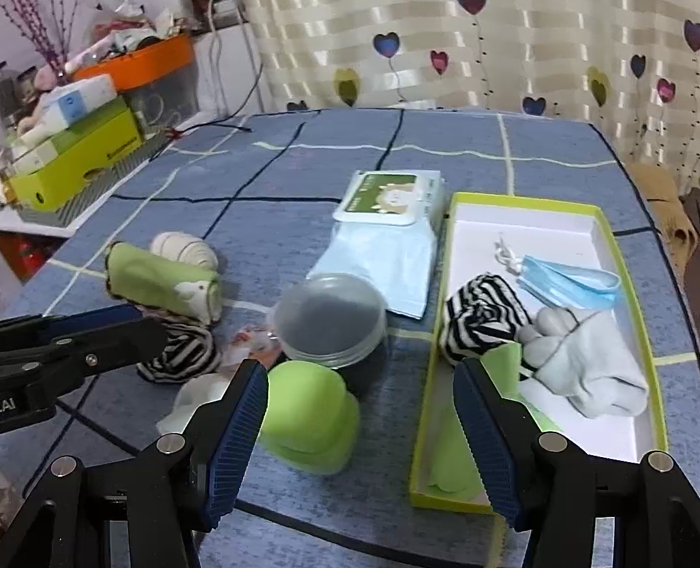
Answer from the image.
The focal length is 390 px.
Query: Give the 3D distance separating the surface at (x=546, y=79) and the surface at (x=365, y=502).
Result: 70.4 cm
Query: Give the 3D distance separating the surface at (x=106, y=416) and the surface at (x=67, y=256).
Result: 31.0 cm
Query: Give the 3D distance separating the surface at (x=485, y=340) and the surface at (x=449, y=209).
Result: 18.5 cm
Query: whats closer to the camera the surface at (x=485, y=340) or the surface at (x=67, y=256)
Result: the surface at (x=485, y=340)
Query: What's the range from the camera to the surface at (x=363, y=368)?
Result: 23.7 cm
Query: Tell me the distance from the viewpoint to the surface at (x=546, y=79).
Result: 56.3 cm
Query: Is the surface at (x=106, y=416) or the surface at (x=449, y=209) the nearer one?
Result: the surface at (x=106, y=416)
